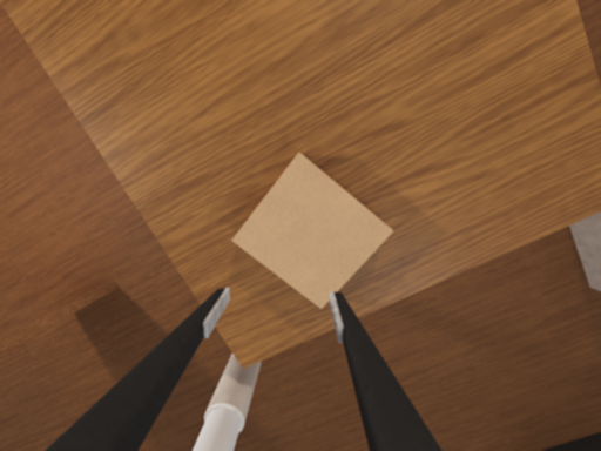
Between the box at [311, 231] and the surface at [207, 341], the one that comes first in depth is the box at [311, 231].
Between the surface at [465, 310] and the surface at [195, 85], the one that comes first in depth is the surface at [195, 85].
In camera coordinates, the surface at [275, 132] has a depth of 39.9 cm.
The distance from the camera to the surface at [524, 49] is 35.8 cm.
